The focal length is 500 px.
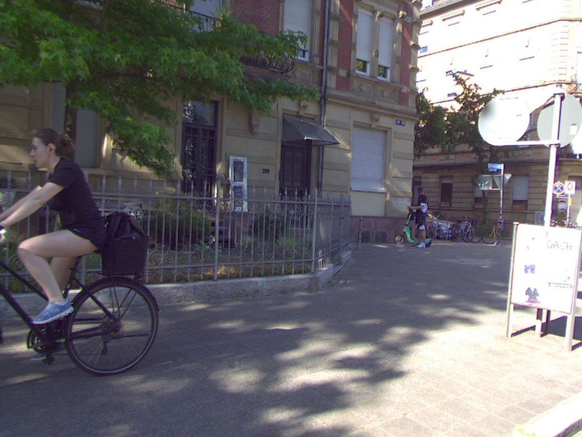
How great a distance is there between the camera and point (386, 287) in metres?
8.01

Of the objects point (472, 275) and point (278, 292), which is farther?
point (472, 275)

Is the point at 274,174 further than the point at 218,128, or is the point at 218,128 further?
the point at 274,174

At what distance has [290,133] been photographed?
45.9ft

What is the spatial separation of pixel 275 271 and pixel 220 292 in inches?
43.5

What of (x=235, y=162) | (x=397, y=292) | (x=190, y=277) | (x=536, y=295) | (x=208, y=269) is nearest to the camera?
(x=536, y=295)

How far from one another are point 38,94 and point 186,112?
5345 mm

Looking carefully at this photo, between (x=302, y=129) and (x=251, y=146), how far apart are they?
1452 millimetres

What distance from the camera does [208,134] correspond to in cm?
1289

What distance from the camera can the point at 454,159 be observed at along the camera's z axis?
118 feet

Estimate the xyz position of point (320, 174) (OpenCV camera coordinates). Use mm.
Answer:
(878, -1254, 14954)

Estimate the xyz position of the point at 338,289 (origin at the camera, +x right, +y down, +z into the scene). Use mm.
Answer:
(717, 1019, 7561)

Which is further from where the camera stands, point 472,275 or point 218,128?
point 218,128

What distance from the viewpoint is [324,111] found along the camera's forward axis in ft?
48.7

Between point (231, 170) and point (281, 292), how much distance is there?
672 centimetres

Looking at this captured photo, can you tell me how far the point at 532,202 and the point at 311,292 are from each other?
93.2 feet

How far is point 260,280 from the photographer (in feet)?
22.1

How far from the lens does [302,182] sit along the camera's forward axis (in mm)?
14994

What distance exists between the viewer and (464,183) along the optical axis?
3513 cm

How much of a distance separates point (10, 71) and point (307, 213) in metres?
4.04

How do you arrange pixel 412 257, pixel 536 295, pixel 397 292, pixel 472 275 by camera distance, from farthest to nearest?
pixel 412 257, pixel 472 275, pixel 397 292, pixel 536 295

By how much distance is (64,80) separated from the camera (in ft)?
17.4

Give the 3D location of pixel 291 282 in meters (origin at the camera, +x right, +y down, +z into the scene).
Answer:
(0.00, 0.87, 7.06)
